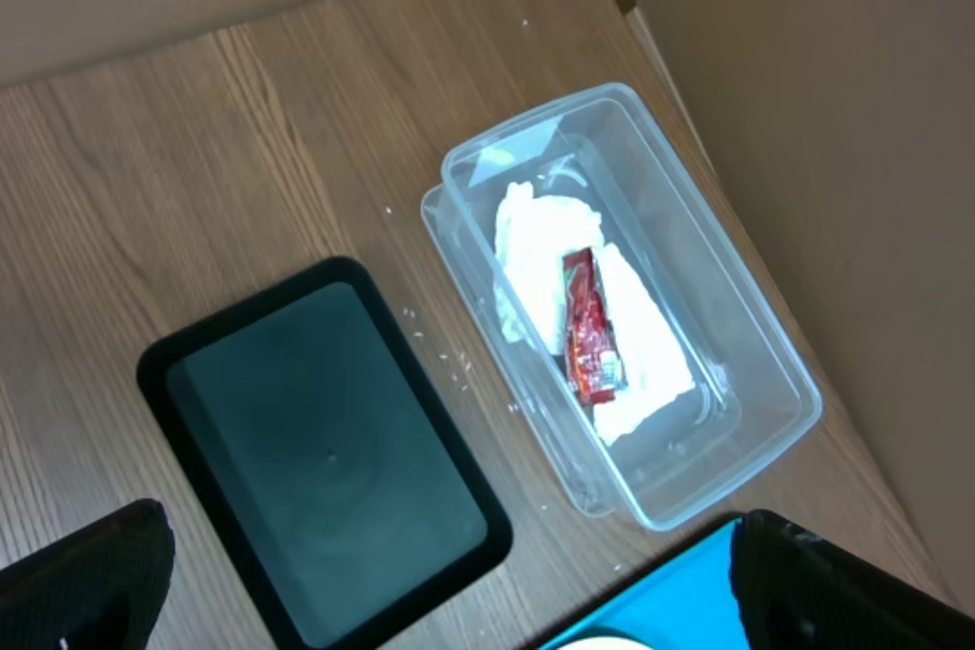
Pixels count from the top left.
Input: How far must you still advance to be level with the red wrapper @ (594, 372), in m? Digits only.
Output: 0.360
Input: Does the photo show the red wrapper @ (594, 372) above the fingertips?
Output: yes
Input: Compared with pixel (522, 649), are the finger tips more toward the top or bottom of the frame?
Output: top
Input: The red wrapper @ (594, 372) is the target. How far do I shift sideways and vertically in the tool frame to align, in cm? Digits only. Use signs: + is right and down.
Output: (11.8, 18.2)
